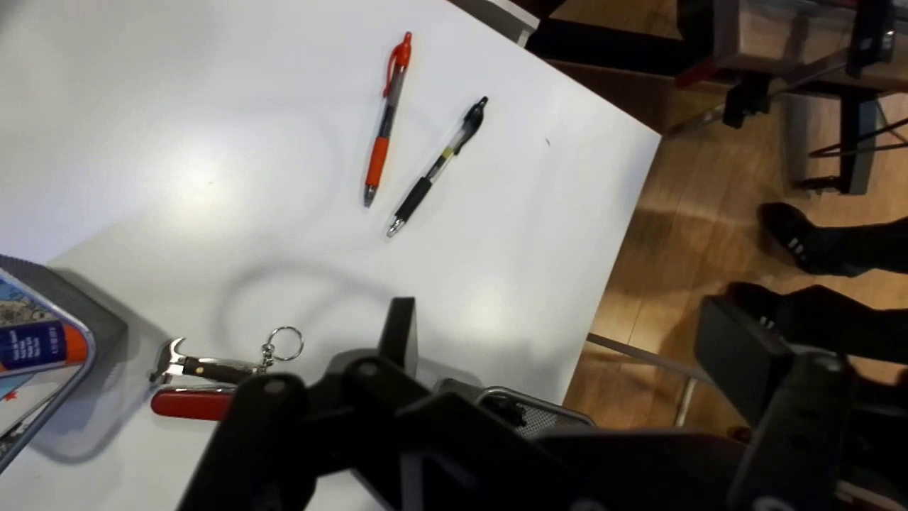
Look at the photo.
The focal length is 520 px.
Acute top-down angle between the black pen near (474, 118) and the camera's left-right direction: 54°
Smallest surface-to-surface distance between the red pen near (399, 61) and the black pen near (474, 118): 2.1 centimetres
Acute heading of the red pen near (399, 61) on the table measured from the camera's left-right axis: 77°
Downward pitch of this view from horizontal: 72°
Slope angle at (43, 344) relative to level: 24°
